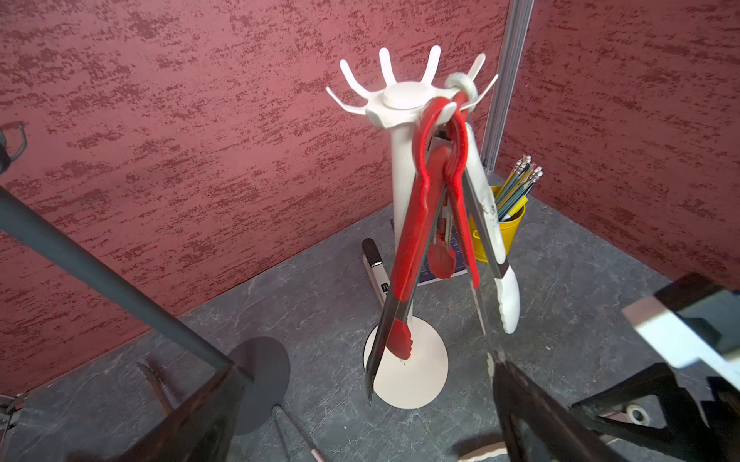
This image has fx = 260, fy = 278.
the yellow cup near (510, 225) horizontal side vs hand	right
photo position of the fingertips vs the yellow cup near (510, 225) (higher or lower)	lower
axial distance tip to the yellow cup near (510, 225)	14in
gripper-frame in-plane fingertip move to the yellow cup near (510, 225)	10in right / 5in down
